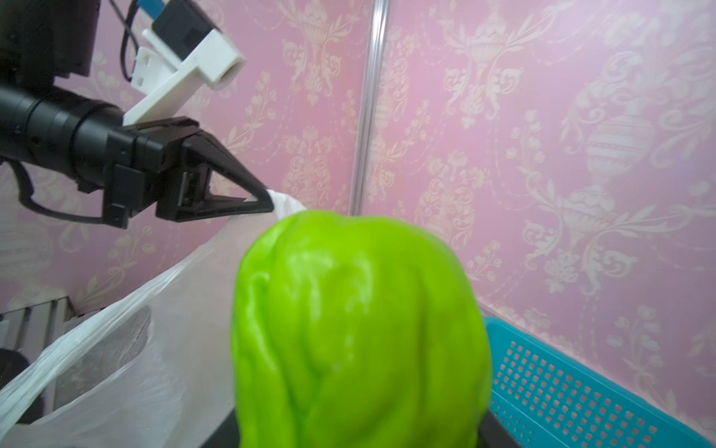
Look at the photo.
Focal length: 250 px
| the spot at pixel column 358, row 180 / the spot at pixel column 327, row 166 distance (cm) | 14 |
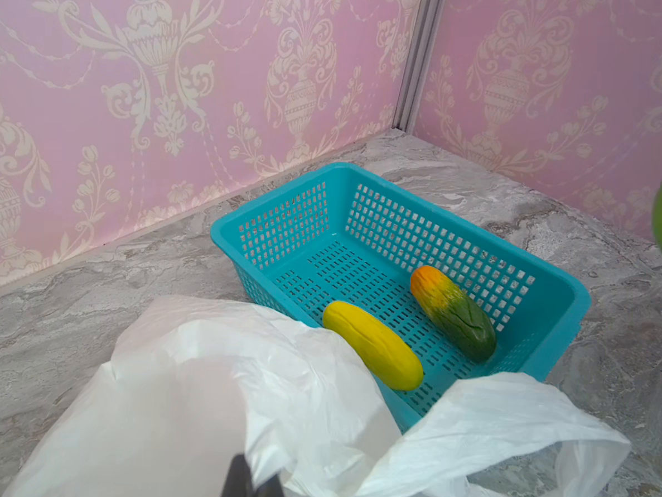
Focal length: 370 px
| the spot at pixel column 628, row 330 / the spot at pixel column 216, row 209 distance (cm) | 61 |
